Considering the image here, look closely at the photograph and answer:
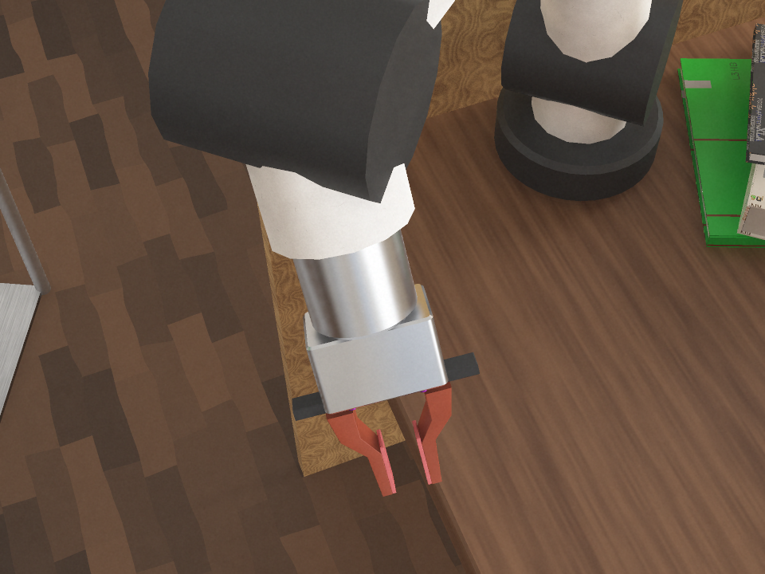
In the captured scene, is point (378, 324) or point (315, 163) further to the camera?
point (378, 324)

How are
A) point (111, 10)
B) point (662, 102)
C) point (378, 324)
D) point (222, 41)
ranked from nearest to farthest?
point (222, 41) < point (378, 324) < point (662, 102) < point (111, 10)

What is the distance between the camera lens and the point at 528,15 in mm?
716

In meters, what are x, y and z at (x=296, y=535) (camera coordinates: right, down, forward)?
(-0.095, 0.275, 1.301)

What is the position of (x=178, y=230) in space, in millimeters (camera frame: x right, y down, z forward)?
(-270, -74, 1552)

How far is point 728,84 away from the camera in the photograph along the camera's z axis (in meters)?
0.842

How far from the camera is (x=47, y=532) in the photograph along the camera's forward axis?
1308 mm

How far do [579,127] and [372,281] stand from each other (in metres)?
0.312

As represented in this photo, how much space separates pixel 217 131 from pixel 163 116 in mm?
24

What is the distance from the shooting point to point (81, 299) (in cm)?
149.0

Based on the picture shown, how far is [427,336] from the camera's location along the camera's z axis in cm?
52.6

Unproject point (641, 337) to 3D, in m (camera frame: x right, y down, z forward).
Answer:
(0.162, 0.032, 0.732)

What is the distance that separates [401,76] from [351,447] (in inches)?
7.47

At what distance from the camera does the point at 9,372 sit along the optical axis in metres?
1.421

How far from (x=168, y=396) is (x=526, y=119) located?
74.9 cm

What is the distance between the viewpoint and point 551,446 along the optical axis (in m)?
0.689

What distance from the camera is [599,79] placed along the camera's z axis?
2.350ft

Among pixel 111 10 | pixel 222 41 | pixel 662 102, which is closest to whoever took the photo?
pixel 222 41

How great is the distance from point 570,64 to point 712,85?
0.175 metres

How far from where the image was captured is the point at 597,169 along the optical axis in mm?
769

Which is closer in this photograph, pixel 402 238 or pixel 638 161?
pixel 402 238

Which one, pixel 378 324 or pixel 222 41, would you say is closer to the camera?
pixel 222 41

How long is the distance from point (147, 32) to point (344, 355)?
4.459 ft
